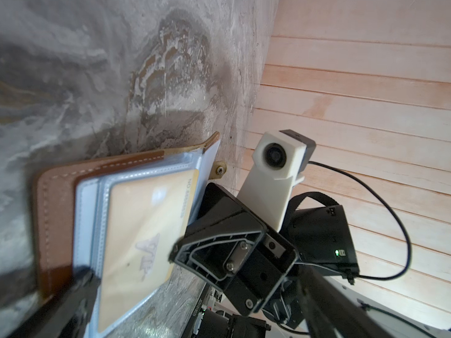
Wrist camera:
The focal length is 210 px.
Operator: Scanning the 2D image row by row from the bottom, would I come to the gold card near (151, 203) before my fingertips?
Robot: No.
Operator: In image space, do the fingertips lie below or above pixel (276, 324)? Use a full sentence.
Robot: In the picture, the fingertips are above pixel (276, 324).
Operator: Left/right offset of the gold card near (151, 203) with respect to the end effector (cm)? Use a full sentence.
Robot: To be in line with the gold card near (151, 203), the fingertips should slide 2.1 centimeters left.
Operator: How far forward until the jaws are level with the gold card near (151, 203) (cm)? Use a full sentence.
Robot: The approach depth from the fingertips to the gold card near (151, 203) is about 2.4 centimeters.
